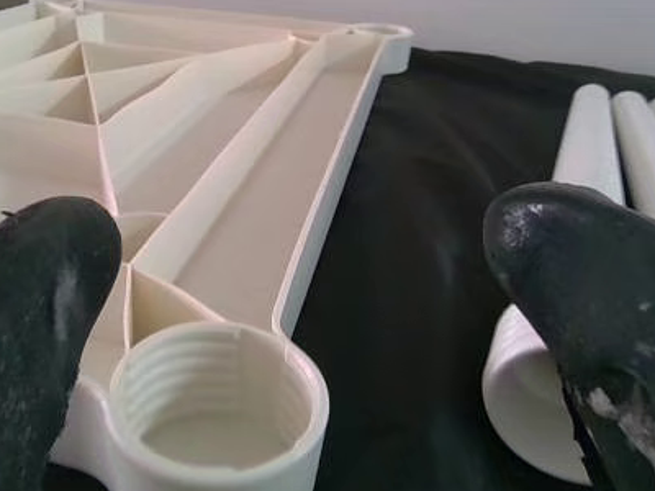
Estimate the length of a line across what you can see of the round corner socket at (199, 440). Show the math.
Actual size ≈ 3.9 cm
Edges: (110, 440), (321, 440)
Apparent size = 321 - 110 = 211 px
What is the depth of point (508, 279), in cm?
9.4
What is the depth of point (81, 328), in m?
0.084
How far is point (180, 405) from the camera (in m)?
0.145
